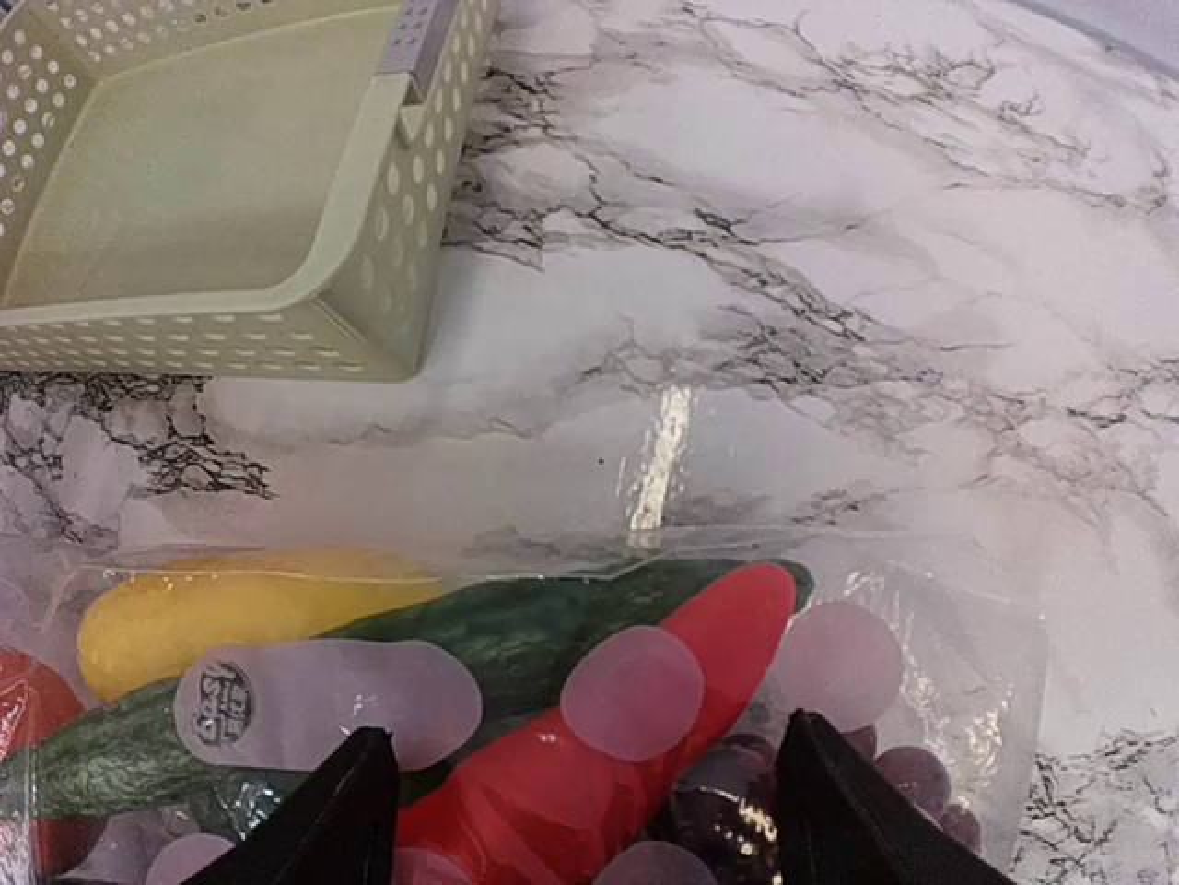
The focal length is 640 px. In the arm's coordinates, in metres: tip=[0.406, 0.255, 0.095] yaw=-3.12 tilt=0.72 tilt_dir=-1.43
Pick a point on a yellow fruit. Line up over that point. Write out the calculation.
Yellow fruit: pixel (144, 631)
Going straight down, the gripper lands at: (592, 748)
Offset right in the image ≈ -0.120 m
Offset up in the image ≈ 0.011 m
Image right, in the arm's axes = (cos(yaw), sin(yaw)) = (cos(-3.12), sin(-3.12)) = (-1.000, -0.022)
Image up, in the arm's axes = (-sin(yaw), cos(yaw)) = (0.022, -1.000)
Move = offset right × image right + offset up × image up = -0.120 × (-1.000, -0.022) + 0.011 × (0.022, -1.000) = (0.120, -0.008) m
New position = tip + move = (0.406, 0.255) + (0.120, -0.008) = (0.526, 0.247) m
Length of the move = √(0.120² + (-0.008)²) = 0.120 m
Already lined up (within 0.02 m)? 0.120 ≥ 0.02, so no
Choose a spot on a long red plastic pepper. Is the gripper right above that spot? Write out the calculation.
Long red plastic pepper: pixel (538, 810)
Going straight down, the gripper lands at: (592, 748)
Offset right in the image ≈ -0.008 m
Offset up in the image ≈ -0.011 m
Image right, in the arm's axes = (cos(yaw), sin(yaw)) = (cos(-3.12), sin(-3.12)) = (-1.000, -0.022)
Image up, in the arm's axes = (-sin(yaw), cos(yaw)) = (0.022, -1.000)
Move = offset right × image right + offset up × image up = -0.008 × (-1.000, -0.022) + (-0.011) × (0.022, -1.000) = (0.008, 0.011) m
New position = tip + move = (0.406, 0.255) + (0.008, 0.011) = (0.414, 0.266) m
Length of the move = √(0.008² + 0.011²) = 0.014 m
Lined up (within 0.02 m)? 0.014 < 0.02, so yes
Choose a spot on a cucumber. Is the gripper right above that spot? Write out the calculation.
Cucumber: pixel (522, 631)
Going straight down, the gripper lands at: (592, 748)
Offset right in the image ≈ -0.015 m
Offset up in the image ≈ 0.019 m
Image right, in the arm's axes = (cos(yaw), sin(yaw)) = (cos(-3.12), sin(-3.12)) = (-1.000, -0.022)
Image up, in the arm's axes = (-sin(yaw), cos(yaw)) = (0.022, -1.000)
Move = offset right × image right + offset up × image up = -0.015 × (-1.000, -0.022) + 0.019 × (0.022, -1.000) = (0.015, -0.019) m
New position = tip + move = (0.406, 0.255) + (0.015, -0.019) = (0.421, 0.236) m
Length of the move = √(0.015² + (-0.019)²) = 0.024 m
Lined up (within 0.02 m)? 0.024 ≥ 0.02, so no
